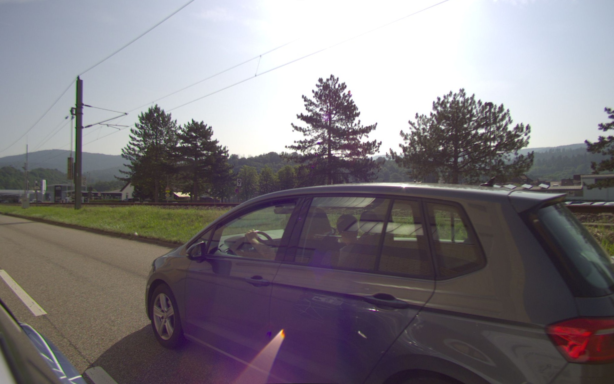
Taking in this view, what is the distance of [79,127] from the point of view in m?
23.4

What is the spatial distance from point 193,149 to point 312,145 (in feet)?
70.1

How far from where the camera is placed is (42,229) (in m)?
15.5

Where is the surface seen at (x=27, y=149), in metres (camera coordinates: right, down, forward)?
(-28.39, -4.18, 32.99)

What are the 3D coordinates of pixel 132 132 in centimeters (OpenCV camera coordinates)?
(-2779, -929, 5210)

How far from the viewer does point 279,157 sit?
3138 cm

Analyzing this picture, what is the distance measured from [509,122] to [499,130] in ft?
2.77

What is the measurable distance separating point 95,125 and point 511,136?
97.9 ft

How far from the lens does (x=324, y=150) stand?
28.5m

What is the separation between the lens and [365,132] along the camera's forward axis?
29.2 m

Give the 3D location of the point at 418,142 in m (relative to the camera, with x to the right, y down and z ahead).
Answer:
(8.56, -3.47, 23.45)

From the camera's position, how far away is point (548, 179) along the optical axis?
1.40 m

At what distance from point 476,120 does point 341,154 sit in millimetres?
11634

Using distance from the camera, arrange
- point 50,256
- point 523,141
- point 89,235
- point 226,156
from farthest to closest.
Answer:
point 226,156 → point 523,141 → point 89,235 → point 50,256

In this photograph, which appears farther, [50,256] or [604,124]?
[604,124]

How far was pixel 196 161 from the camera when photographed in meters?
46.4

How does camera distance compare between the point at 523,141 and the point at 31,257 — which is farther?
the point at 523,141

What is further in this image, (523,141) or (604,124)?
(523,141)

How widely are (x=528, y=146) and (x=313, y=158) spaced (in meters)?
16.0

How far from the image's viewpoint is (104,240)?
1127cm

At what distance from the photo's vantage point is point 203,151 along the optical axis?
145ft

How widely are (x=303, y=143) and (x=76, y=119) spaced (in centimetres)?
1762

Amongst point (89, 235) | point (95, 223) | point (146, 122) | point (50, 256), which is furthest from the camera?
point (146, 122)
